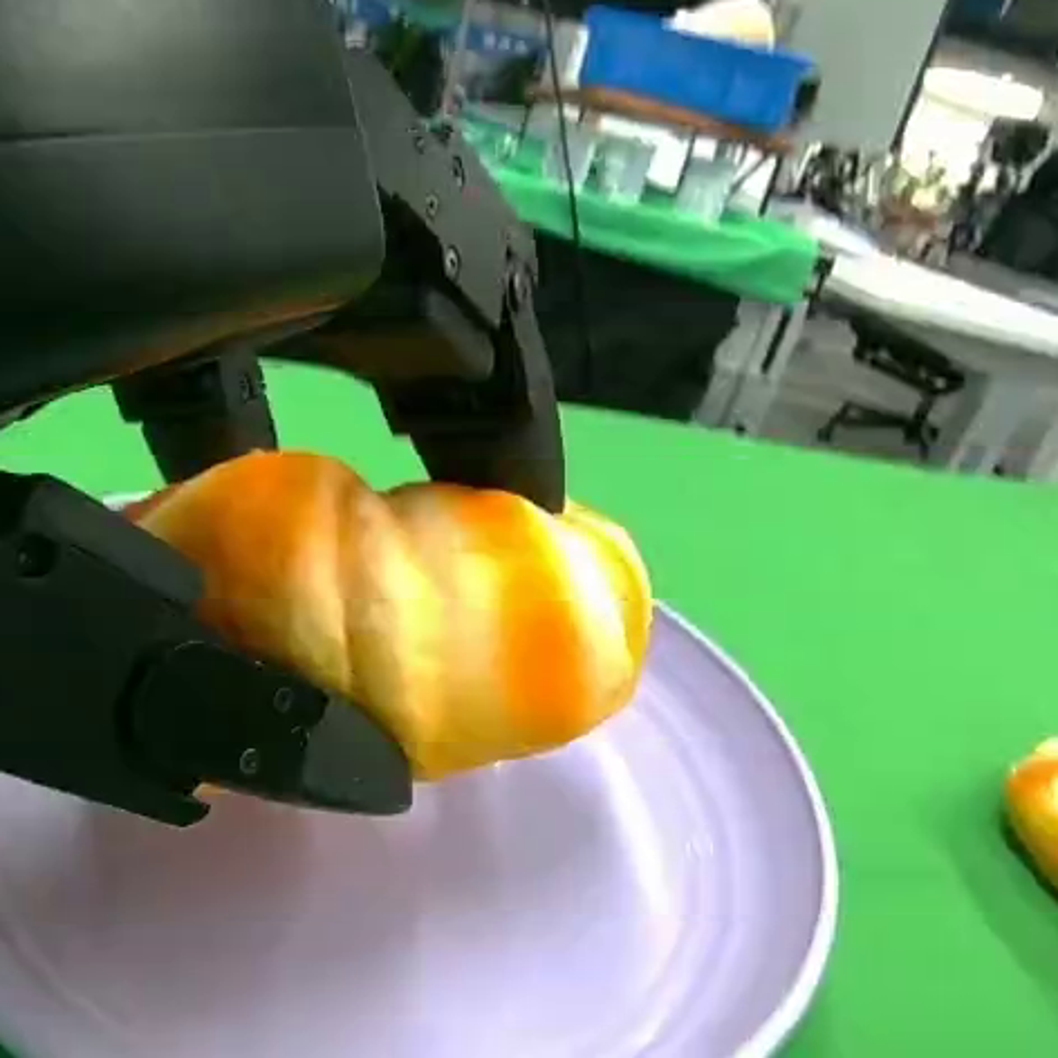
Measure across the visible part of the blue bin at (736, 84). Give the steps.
True span ≈ 22.4 cm
Edges: (590, 44), (794, 96)
Span in pixels = √((794 - 590)² + (96 - 44)²) = 211 px
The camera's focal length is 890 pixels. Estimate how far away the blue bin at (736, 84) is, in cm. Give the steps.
Depth = focal length · true span / span in pixels = 890 · 22.4 / 211 = 94.5 cm
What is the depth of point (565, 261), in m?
0.884
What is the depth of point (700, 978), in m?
0.156
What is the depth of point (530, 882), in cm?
17.6
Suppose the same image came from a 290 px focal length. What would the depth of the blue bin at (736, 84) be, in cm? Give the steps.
Depth = focal length · true span / span in pixels = 290 · 22.4 / 211 = 30.8 cm
